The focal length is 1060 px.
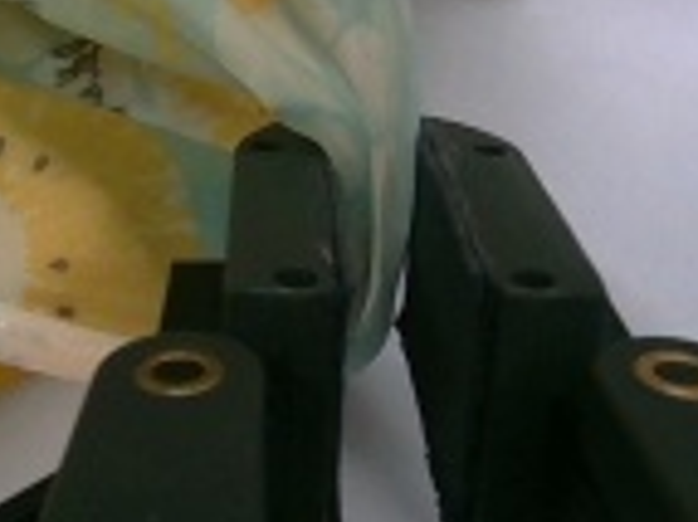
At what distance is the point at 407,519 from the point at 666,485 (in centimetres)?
6.1

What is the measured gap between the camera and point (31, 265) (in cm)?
10.0

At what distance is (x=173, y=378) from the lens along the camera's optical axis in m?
0.072

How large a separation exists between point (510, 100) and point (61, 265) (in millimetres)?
65

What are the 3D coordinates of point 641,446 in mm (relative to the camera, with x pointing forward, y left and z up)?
(64, -17, -11)

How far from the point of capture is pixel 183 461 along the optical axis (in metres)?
0.062

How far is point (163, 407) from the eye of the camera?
0.067 metres

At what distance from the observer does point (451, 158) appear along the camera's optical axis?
0.304 ft

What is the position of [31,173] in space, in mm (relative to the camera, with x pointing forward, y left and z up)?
(101, 31, 9)

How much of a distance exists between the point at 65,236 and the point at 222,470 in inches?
1.87

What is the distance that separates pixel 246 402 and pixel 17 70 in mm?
61

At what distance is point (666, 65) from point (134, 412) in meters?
0.101

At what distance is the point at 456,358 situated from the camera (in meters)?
0.082

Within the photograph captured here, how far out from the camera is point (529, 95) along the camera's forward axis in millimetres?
139

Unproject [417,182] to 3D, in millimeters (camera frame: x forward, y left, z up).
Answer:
(95, -6, 7)

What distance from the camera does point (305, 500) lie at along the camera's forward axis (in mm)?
79

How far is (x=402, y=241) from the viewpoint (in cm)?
9.5
